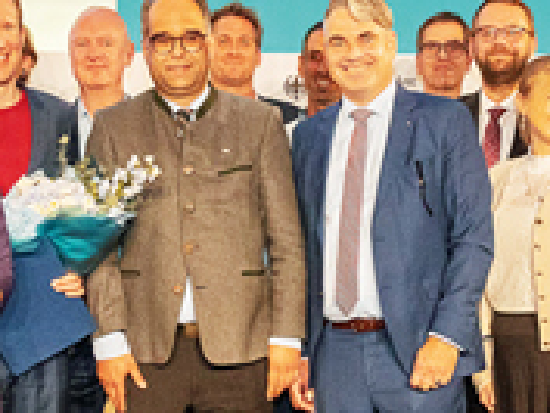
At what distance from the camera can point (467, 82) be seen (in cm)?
645

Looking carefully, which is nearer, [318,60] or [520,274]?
[520,274]

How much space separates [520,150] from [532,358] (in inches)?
32.9

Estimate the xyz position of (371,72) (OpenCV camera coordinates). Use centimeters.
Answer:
(24, -32, 401)

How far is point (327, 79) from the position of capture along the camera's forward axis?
17.0 ft

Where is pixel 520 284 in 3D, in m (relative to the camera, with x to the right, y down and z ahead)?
(0.61, 0.19, 4.04)

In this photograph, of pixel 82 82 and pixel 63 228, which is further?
pixel 82 82

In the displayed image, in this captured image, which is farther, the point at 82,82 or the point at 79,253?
the point at 82,82

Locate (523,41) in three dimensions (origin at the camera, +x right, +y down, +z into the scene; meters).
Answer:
(0.75, -0.50, 4.93)

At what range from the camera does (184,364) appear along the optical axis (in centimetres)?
394

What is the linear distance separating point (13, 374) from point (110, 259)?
0.35 meters

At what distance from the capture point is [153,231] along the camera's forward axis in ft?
13.0

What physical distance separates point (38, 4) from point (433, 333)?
280 cm

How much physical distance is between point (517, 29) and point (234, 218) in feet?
4.51

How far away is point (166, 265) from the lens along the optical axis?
155 inches

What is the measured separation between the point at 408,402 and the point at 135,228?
2.54 ft

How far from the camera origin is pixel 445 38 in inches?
197

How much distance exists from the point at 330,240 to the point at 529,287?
51 centimetres

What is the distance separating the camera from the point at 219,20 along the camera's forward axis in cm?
501

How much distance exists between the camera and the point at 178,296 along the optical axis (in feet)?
12.9

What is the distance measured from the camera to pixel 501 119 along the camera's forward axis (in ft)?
15.9
